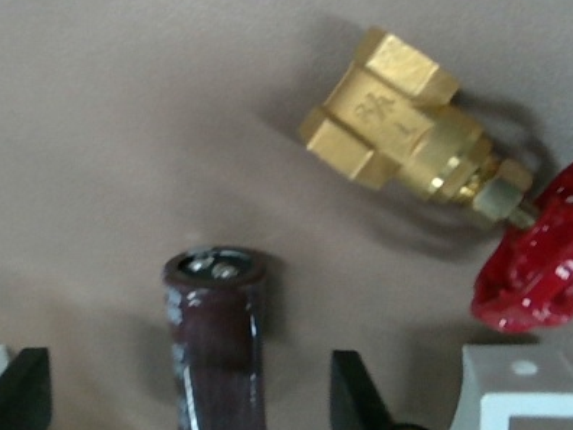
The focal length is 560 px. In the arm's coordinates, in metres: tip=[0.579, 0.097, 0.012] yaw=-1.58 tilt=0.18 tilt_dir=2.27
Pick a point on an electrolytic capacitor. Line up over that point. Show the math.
Electrolytic capacitor: at (220, 365)
Going straight down, the gripper lands at: (189, 387)
Error right in the image ≈ 0.010 m
Error up in the image ≈ 0.012 m
Image right, in the arm's axes = (cos(yaw), sin(yaw)) = (cos(-1.58), sin(-1.58)) = (-0.009, -1.000)
Image up, in the arm's axes = (-sin(yaw), cos(yaw)) = (1.000, -0.009)
Move = error right * image right + error up * image up = 0.010 * (-0.009, -1.000) + 0.012 * (1.000, -0.009) = (0.012, -0.010) m
Target = tip + move = (0.579, 0.097) + (0.012, -0.010) = (0.591, 0.087) m
Distance to move = sqrt(0.012^2 + (-0.010)^2) = 0.016 m
Lined up to begin with (within 0.02 m)? 0.016 < 0.02, so yes
